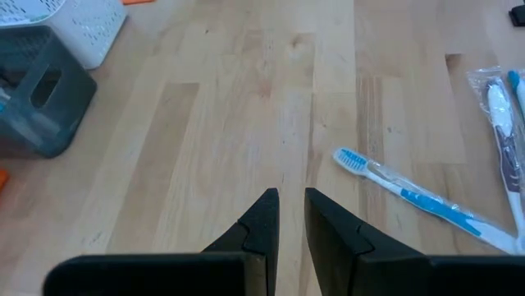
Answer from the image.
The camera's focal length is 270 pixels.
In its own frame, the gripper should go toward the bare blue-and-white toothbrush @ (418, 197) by 121 millimeters to the right and 59 millimeters down.
